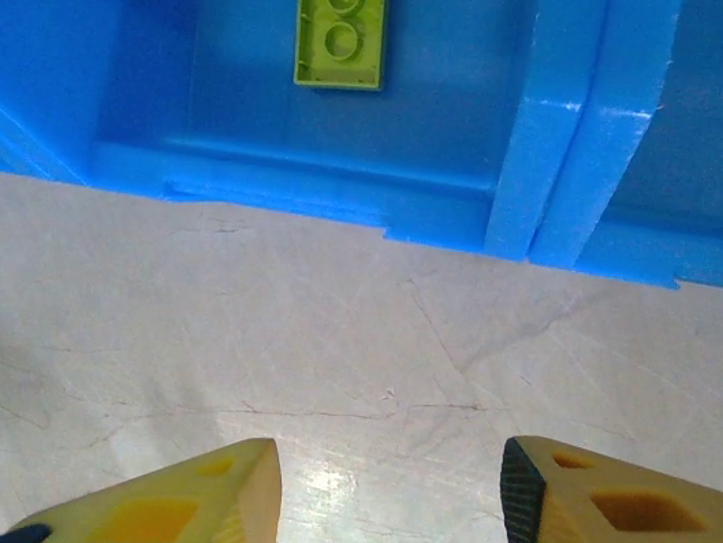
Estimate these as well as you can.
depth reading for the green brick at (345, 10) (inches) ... 7.4
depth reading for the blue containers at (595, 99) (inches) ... 3.5
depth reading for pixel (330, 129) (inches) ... 8.2
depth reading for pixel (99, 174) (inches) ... 6.9
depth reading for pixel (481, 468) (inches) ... 8.6
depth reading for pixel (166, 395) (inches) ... 9.8
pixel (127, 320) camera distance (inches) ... 9.8
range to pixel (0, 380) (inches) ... 10.6
